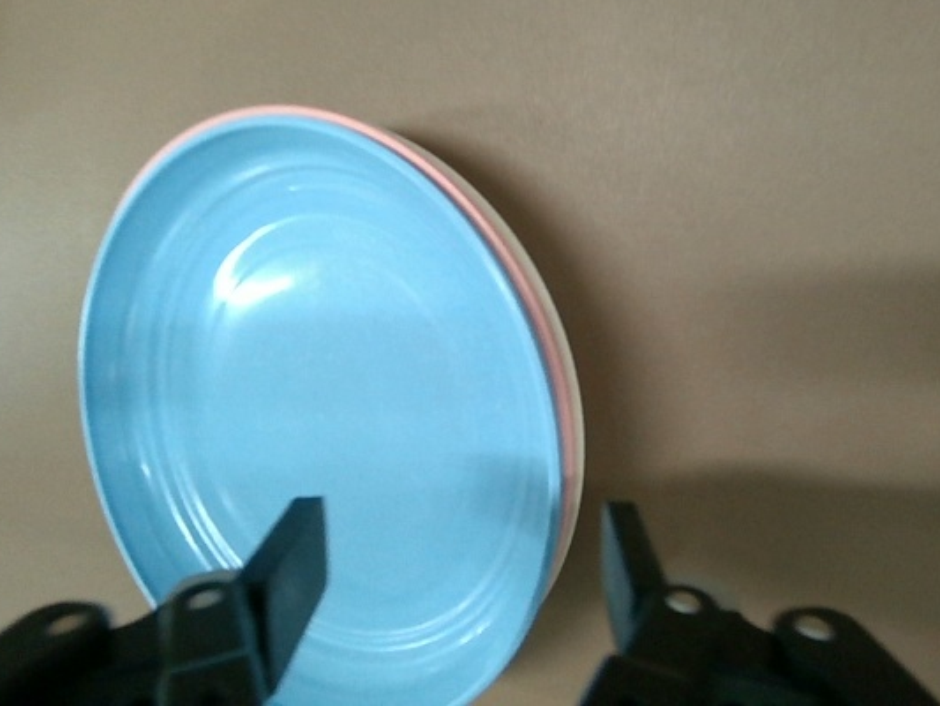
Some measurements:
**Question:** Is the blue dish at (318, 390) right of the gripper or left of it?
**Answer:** left

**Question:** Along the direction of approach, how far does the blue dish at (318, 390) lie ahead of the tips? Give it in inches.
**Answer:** 3.6

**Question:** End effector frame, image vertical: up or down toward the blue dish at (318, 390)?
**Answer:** up

